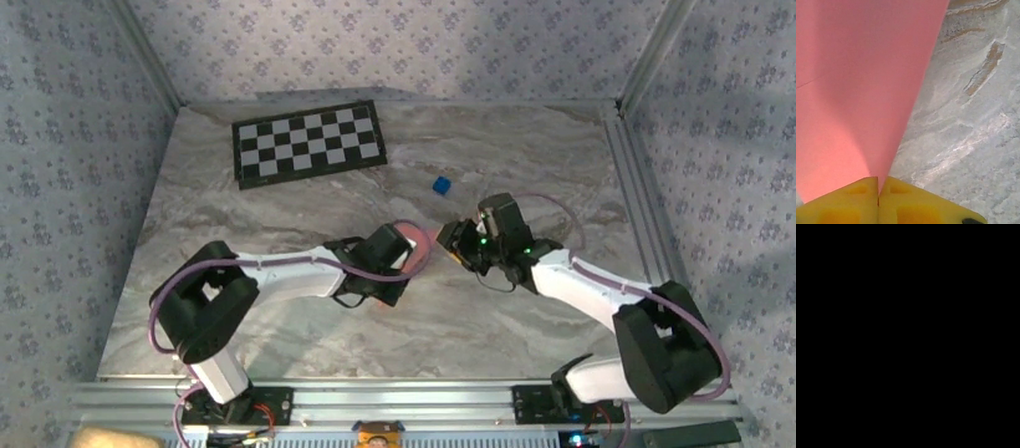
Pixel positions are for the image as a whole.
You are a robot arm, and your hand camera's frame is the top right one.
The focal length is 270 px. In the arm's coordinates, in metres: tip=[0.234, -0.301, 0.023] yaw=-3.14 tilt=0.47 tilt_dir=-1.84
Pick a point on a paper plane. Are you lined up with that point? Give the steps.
Paper plane: pixel (835, 29)
Spot straight below the gripper: (873, 184)
Error right in the image ~ -0.014 m
Error up in the image ~ 0.057 m
Image right, in the arm's axes = (cos(yaw), sin(yaw)) = (cos(-3.14), sin(-3.14)) = (-1.000, -0.002)
Image up, in the arm's axes = (-sin(yaw), cos(yaw)) = (0.002, -1.000)
Move = error right * image right + error up * image up = -0.014 * (-1.000, -0.002) + 0.057 * (0.002, -1.000) = (0.014, -0.057) m
Target = tip + move = (0.234, -0.301) + (0.014, -0.057) = (0.248, -0.358) m
Length of the move = sqrt(0.014**2 + (-0.057)**2) = 0.059 m
Lined up (within 0.02 m)? 0.059 >= 0.02, so no
